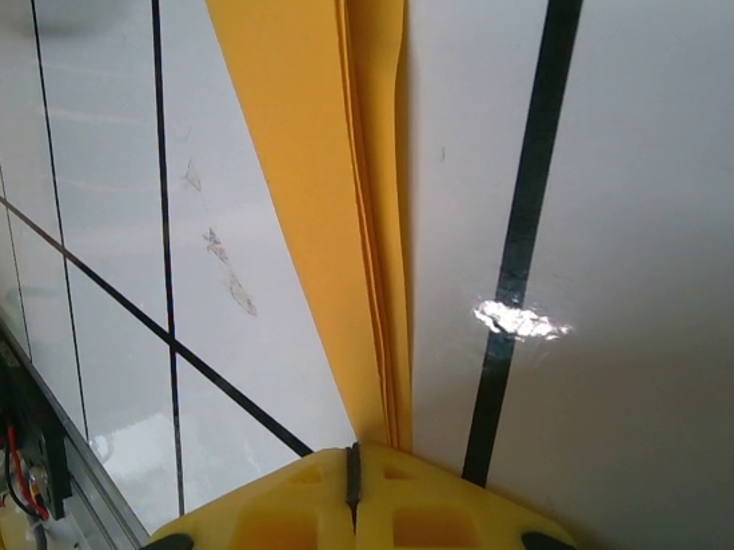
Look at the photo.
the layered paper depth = 86 mm
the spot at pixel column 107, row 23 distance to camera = 141 mm
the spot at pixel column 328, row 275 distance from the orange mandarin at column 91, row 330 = no orange mandarin in this image
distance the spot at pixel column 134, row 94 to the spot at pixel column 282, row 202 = 71 mm
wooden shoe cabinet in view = NO
